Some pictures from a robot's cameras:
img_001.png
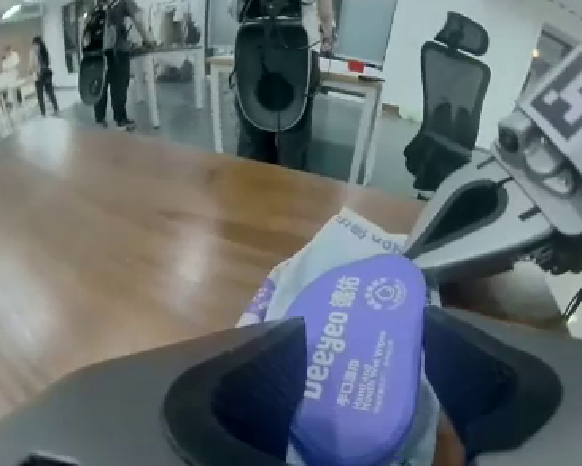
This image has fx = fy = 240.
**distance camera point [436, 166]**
Approximately 82.7 centimeters.

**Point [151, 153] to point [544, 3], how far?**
Close to 530.7 centimeters.

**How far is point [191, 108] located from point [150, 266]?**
Just about 326.6 centimeters.

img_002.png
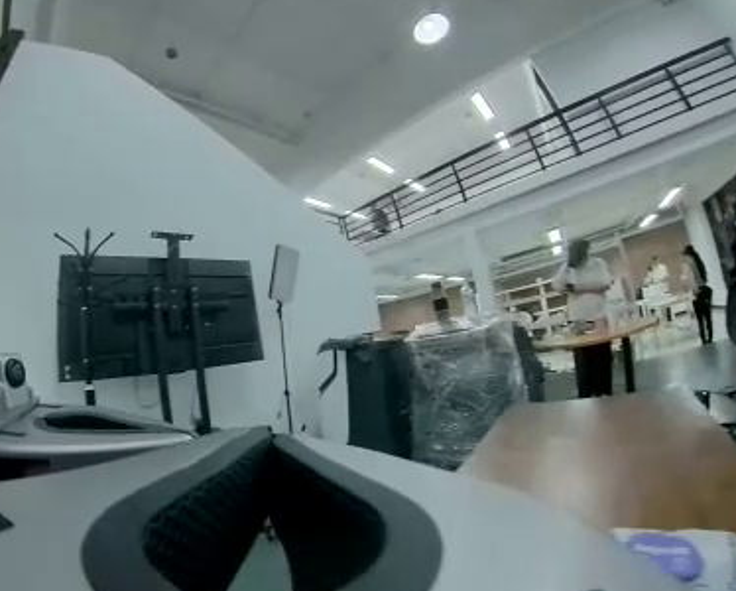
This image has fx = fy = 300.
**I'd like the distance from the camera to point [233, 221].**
About 212.0 centimeters.

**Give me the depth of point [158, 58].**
I'd say 296.8 centimeters.

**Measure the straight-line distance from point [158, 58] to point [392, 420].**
Looks like 558.3 centimeters.

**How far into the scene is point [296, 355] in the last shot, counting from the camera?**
227.4 centimeters or so.

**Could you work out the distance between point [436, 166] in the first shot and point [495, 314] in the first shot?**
~86.3 centimeters

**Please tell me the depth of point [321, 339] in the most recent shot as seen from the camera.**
The camera is 260.4 centimeters from point [321, 339] in the most recent shot.

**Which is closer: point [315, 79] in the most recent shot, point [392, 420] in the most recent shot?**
Point [392, 420] in the most recent shot, by the look of it.

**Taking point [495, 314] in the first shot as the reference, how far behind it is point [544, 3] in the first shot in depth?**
It's 114.0 centimeters deeper.

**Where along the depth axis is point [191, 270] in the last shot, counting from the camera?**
It's roughly 150.5 centimeters from the lens.

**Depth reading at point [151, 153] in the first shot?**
That's 32.1 centimeters.

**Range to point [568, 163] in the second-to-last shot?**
Around 7.4 centimeters.

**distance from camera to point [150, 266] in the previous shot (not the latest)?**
It's about 18.7 centimeters away.

